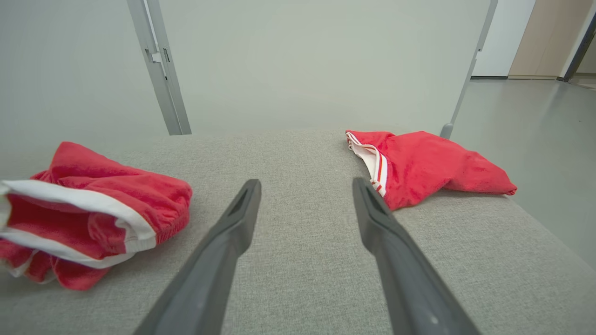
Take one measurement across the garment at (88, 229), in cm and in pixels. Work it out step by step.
Actual size ~ 13.2 cm
Edges: (75, 290), (104, 156)
Size in pixels = sqrt((104 - 75)**2 + (290 - 156)**2) = 137 px
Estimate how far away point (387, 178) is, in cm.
28.7
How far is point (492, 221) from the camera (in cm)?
27.0
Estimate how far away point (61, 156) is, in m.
0.23
